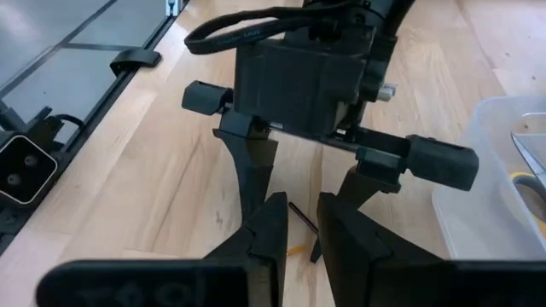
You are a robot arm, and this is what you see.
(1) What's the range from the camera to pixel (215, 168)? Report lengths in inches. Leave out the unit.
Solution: 9.6
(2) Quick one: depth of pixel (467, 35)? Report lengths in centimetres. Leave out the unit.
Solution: 35.5
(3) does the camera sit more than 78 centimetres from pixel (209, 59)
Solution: No.
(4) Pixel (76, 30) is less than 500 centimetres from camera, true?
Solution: Yes.
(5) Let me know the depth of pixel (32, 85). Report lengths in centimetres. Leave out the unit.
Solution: 166.1
